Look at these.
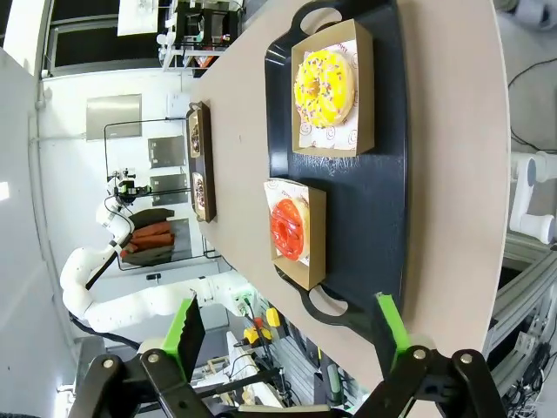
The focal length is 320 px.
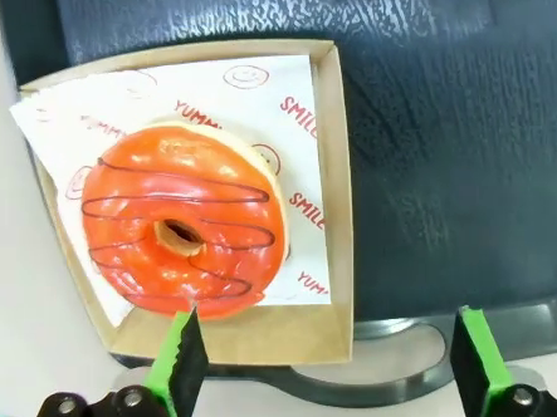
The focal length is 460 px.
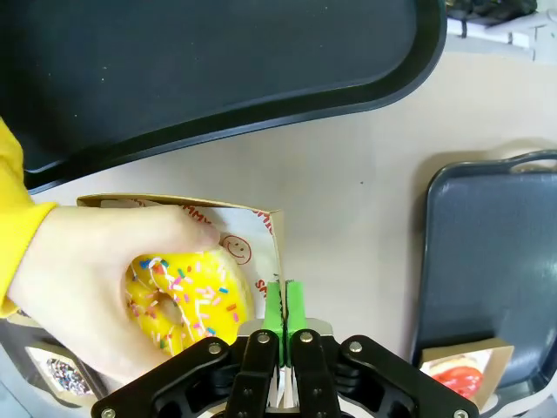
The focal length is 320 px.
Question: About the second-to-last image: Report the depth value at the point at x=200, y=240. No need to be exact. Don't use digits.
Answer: Nineteen centimetres.

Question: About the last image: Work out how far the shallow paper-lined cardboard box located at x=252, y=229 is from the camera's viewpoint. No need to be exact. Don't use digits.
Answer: Fifteen centimetres.

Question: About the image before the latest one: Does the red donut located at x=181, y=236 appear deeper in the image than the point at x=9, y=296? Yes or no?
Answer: No.

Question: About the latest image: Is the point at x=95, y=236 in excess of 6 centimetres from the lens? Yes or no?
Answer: Yes.

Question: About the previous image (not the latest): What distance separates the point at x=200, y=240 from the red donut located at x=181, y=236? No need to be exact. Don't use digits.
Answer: One centimetre.

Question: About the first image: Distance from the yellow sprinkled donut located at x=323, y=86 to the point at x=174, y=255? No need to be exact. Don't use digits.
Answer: Four hundred thirty-nine centimetres.

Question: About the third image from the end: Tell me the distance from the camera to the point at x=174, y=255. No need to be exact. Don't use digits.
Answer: Four hundred thirty-seven centimetres.

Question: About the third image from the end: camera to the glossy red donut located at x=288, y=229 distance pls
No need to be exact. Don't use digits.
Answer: Forty-six centimetres.

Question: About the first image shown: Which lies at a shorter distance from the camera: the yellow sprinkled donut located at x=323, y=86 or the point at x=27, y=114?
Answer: The yellow sprinkled donut located at x=323, y=86.

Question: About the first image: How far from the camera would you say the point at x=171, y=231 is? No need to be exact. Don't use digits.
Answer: Four hundred thirty centimetres.

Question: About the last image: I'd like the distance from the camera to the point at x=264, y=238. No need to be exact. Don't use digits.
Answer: Fifteen centimetres.

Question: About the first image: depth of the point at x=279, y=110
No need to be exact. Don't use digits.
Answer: Forty-nine centimetres.

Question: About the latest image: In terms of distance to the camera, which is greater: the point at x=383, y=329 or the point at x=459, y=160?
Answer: The point at x=383, y=329.

